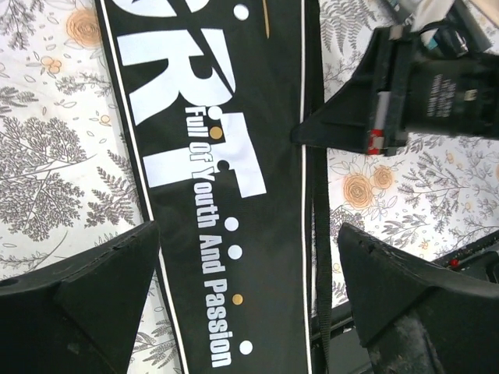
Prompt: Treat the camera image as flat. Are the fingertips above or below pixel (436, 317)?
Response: The fingertips appear above pixel (436, 317) in the camera image.

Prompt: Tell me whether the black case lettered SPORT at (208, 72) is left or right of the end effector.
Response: Looks like left.

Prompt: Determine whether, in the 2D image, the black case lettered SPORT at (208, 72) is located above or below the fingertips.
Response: The black case lettered SPORT at (208, 72) appears above the fingertips in the 2D image.

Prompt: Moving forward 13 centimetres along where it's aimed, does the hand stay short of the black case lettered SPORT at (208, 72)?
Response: yes

